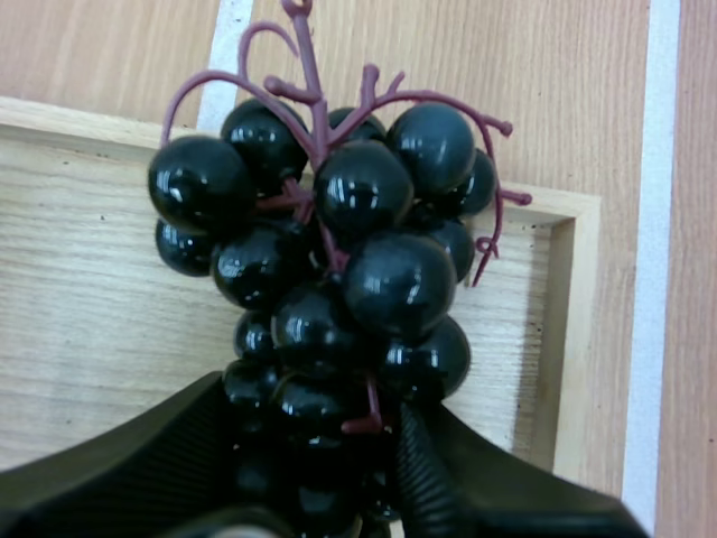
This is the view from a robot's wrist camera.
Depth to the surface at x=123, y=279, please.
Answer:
About 14.0 cm
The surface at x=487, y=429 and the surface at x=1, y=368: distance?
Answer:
About 15.6 cm
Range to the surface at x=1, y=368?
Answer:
About 13.6 cm
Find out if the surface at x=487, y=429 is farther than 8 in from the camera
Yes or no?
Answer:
No
